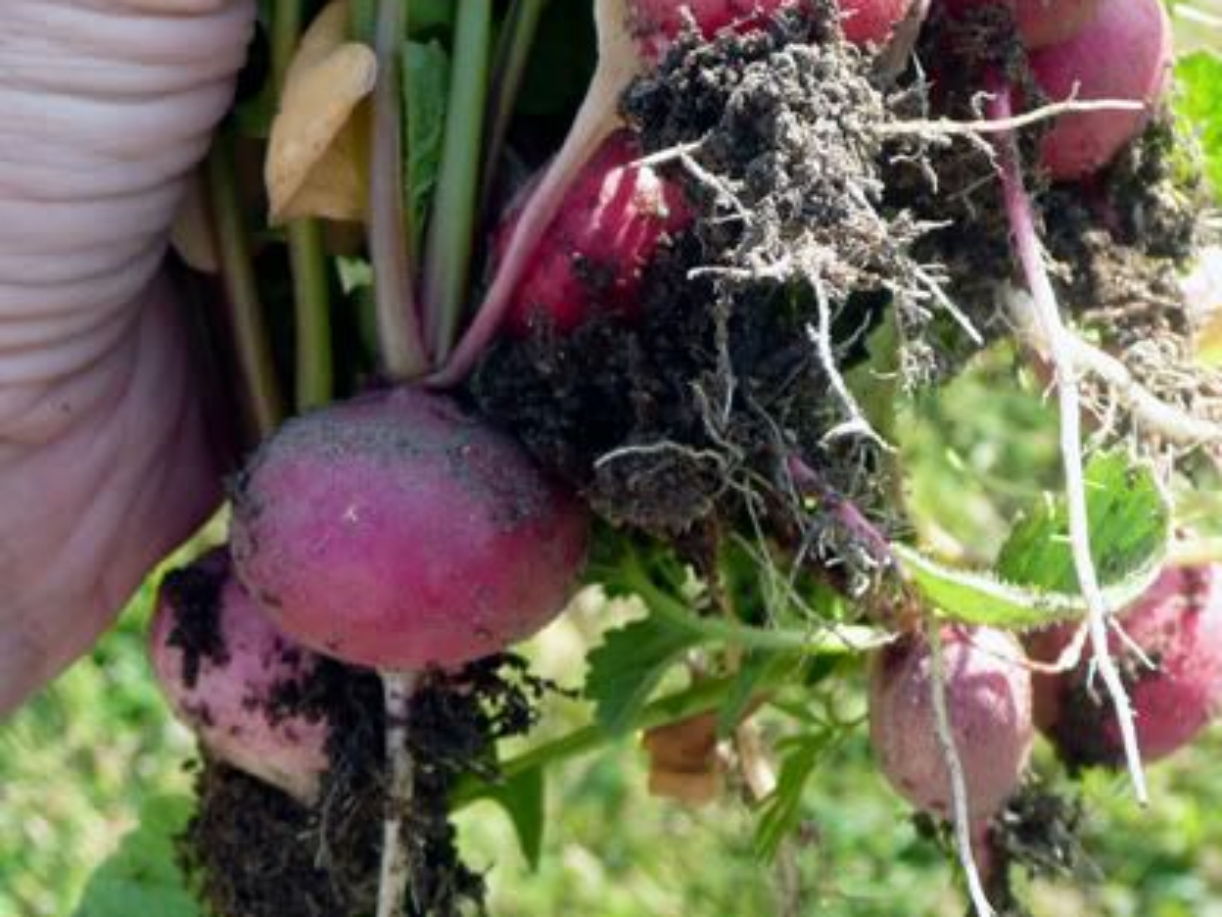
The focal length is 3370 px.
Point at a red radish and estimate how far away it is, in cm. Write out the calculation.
Pixel: (403, 533)
Endpoints: (236, 509), (583, 559)
Apparent size = sqrt((583 - 236)**2 + (559 - 509)**2) = 351 px
Actual size ~ 3.4 cm
Distance from the camera = focal length * actual size / apparent size = 3370 * 3.4 / 351 = 32.6 cm
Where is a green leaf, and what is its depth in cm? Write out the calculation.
Pixel: (1050, 554)
Endpoints: (935, 606), (1167, 506)
Apparent size = sqrt((1167 - 935)**2 + (606 - 506)**2) = 253 px
Actual size ~ 2.4 cm
Distance from the camera = focal length * actual size / apparent size = 3370 * 2.4 / 253 = 32.0 cm
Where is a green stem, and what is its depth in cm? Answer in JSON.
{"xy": [392, 119], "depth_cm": 34.5}
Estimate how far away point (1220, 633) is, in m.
0.377
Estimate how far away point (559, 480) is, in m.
0.334
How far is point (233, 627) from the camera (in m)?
0.350
